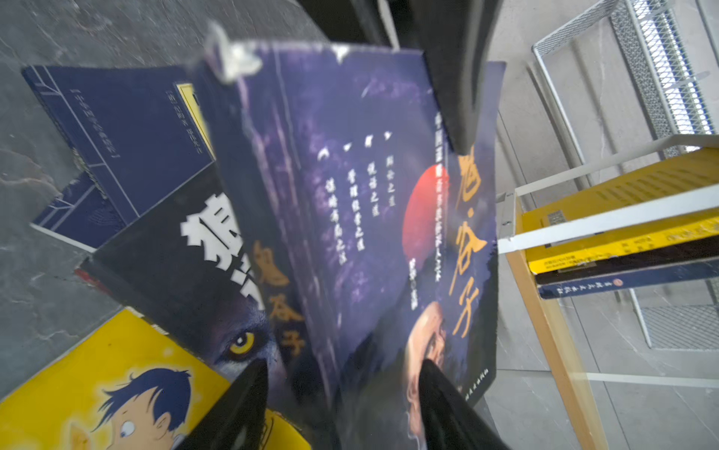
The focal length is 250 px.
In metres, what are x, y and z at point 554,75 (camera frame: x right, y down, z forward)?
(0.353, -0.234, 0.420)

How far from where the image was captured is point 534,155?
461 millimetres

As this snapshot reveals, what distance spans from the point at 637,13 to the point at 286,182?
0.565 m

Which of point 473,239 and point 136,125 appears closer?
point 473,239

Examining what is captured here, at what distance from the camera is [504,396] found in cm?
60.0

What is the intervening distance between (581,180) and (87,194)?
2.101 ft

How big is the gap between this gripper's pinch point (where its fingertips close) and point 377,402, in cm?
1.8

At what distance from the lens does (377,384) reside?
93 millimetres

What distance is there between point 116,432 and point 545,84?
649 mm

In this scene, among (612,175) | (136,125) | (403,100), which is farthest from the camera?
(612,175)

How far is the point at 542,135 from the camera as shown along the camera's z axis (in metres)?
0.449

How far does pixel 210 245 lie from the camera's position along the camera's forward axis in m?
0.191

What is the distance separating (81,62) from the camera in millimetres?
197

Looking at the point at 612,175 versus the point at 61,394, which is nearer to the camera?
the point at 61,394

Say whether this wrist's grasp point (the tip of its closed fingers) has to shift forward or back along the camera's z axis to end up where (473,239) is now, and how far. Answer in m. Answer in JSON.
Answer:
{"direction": "forward", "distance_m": 0.052}

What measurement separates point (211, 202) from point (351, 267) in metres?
0.165

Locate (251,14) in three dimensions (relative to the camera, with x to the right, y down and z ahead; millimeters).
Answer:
(-133, -286, 365)

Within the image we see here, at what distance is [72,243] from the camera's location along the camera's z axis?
0.531 feet

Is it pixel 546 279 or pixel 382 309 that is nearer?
pixel 382 309

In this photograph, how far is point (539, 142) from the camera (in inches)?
17.82

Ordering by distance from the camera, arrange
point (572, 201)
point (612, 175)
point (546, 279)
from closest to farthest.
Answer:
point (546, 279) < point (572, 201) < point (612, 175)

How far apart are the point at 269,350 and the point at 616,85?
59.0 cm

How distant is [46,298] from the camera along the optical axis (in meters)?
0.150

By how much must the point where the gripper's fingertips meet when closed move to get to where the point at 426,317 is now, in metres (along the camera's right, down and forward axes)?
(0.039, -0.011, 0.022)

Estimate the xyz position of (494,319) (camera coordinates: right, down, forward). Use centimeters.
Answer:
(11.1, 6.4, 18.4)

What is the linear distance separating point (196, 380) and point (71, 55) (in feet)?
0.818

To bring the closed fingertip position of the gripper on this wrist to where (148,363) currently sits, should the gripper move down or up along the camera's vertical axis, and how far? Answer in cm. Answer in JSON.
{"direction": "down", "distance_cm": 3.3}
